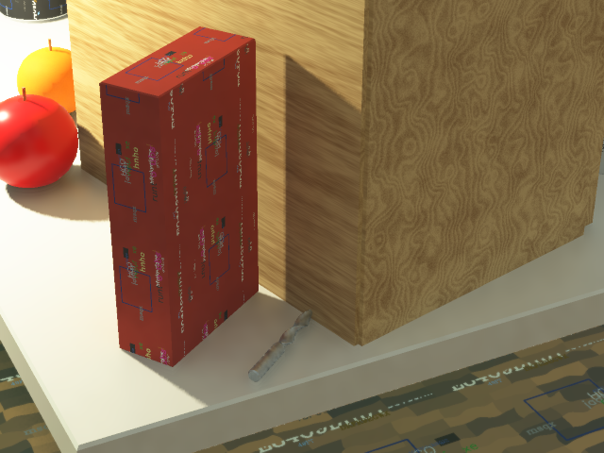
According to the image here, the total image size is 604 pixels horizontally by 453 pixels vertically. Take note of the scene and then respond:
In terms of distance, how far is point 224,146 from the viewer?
2.527 ft

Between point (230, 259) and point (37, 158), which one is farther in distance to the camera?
point (37, 158)

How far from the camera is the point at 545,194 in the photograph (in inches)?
34.37

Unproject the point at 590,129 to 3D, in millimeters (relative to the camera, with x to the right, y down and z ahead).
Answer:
(193, -65, 879)

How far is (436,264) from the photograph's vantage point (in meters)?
0.823

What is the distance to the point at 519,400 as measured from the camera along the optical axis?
227.5 cm

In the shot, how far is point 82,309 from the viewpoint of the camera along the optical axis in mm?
839

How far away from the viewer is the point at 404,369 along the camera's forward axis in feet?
2.654

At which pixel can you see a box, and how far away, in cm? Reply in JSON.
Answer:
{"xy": [182, 191], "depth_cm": 74.2}

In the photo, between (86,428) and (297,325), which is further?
(297,325)

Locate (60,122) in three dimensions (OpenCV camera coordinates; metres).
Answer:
(-0.175, -0.076, 0.955)

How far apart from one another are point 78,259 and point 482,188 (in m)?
0.278

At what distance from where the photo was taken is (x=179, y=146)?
0.727 m

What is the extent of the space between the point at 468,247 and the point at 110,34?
0.289 meters

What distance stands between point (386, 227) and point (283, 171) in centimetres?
7.5

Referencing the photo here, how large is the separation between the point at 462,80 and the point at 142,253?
0.212m

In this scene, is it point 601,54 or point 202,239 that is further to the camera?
point 601,54

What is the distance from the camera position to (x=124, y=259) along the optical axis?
0.764m
